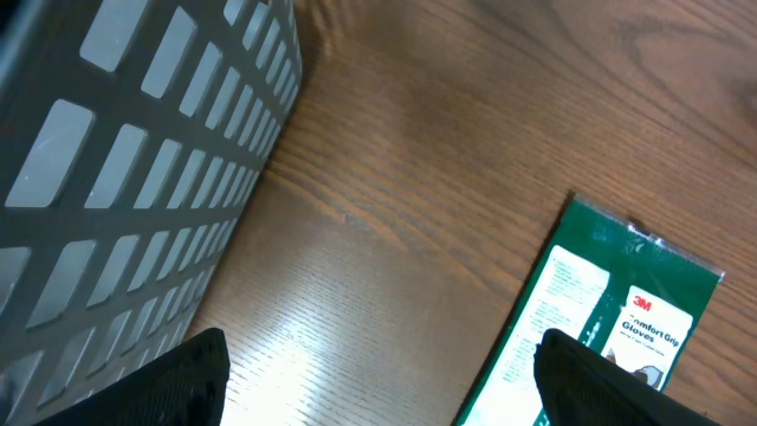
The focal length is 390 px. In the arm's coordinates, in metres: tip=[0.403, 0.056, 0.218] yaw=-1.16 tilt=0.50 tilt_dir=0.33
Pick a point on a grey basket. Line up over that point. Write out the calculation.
Grey basket: at (150, 83)
Going straight down, the gripper lands at: (369, 265)
Gap right in the picture: about -0.065 m
Gap up in the picture: about 0.071 m
Picture right, in the arm's axes = (cos(yaw), sin(yaw)) = (cos(-1.16), sin(-1.16)) = (0.399, -0.917)
Picture up, in the arm's axes = (-sin(yaw), cos(yaw)) = (0.917, 0.399)
Move = gap right * picture right + gap up * picture up = -0.065 * (0.399, -0.917) + 0.071 * (0.917, 0.399) = (0.039, 0.088) m
New position = tip + move = (0.403, 0.056) + (0.039, 0.088) = (0.442, 0.144) m
Length of the move = sqrt(0.039^2 + 0.088^2) = 0.096 m
Already lined up (within 0.02 m)? 0.096 >= 0.02, so no
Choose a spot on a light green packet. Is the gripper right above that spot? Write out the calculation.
Light green packet: at (619, 290)
Going straight down, the gripper lands at: (369, 265)
Gap right in the picture: about 0.206 m
Gap up in the picture: about -0.018 m
Picture right, in the arm's axes = (cos(yaw), sin(yaw)) = (cos(-1.16), sin(-1.16)) = (0.399, -0.917)
Picture up, in the arm's axes = (-sin(yaw), cos(yaw)) = (0.917, 0.399)
Move = gap right * picture right + gap up * picture up = 0.206 * (0.399, -0.917) + (-0.018) * (0.917, 0.399) = (0.066, -0.196) m
New position = tip + move = (0.403, 0.056) + (0.066, -0.196) = (0.469, -0.140) m
Length of the move = sqrt(0.066^2 + (-0.196)^2) = 0.207 m
Lined up (within 0.02 m)? 0.207 >= 0.02, so no
